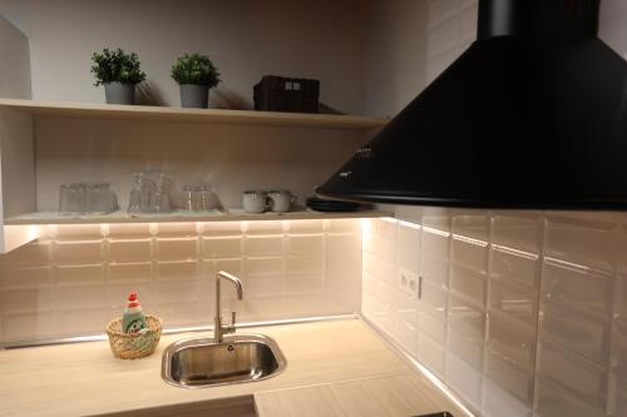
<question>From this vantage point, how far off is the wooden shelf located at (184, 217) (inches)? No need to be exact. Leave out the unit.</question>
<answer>82</answer>
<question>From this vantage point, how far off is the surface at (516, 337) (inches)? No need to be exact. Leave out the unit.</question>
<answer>65</answer>
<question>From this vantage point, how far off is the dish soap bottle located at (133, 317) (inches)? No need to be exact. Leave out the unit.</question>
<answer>84</answer>
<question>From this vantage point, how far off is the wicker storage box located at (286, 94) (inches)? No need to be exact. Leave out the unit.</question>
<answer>87</answer>
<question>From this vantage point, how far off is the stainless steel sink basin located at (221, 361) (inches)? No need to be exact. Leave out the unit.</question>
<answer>90</answer>
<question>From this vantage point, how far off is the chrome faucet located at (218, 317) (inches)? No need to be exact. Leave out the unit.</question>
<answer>89</answer>
